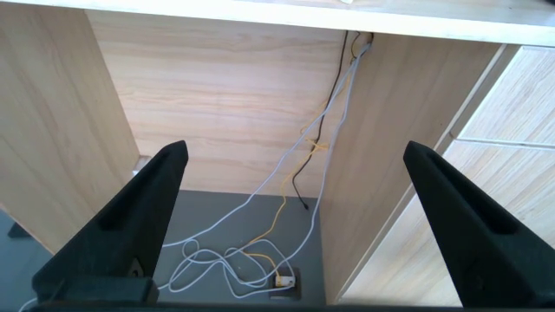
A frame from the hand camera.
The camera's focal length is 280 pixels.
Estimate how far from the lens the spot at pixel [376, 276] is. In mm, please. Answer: 738
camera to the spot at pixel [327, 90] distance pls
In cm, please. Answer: 93
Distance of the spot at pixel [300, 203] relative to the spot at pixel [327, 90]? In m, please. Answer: 0.56
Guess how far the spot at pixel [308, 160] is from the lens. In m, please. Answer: 1.15
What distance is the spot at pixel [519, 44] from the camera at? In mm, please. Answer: 276
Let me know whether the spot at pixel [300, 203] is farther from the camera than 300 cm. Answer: No.
